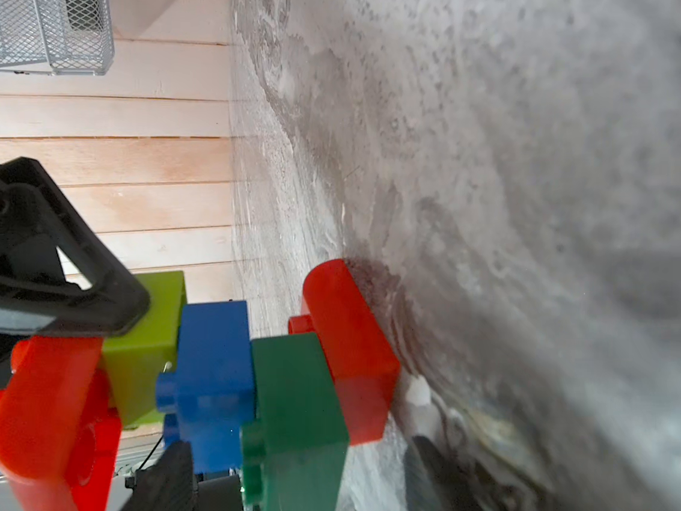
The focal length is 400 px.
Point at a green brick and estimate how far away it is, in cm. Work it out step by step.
Location: (294, 444)
Edge pixels: (241, 432), (346, 429)
Span in the image = √((346 − 241)² + (432 − 429)²) = 105 px
Real span ≈ 2.4 cm
Depth = focal length × real span / span in the image = 400 × 2.4 / 105 = 9.1 cm
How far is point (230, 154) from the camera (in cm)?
55.8
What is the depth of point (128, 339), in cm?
10.7
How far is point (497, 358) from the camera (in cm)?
7.2
